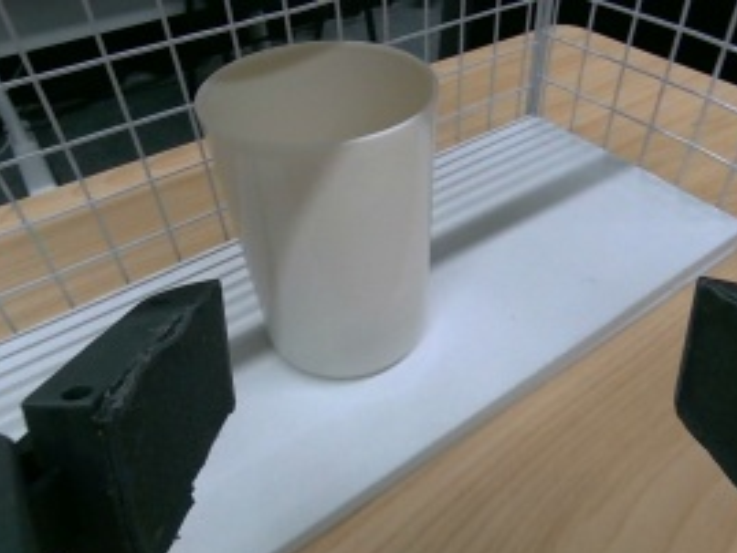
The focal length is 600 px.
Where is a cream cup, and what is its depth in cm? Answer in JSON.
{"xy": [324, 206], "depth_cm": 16.9}
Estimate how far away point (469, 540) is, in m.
0.21
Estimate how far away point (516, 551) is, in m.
0.20
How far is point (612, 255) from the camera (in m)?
0.29
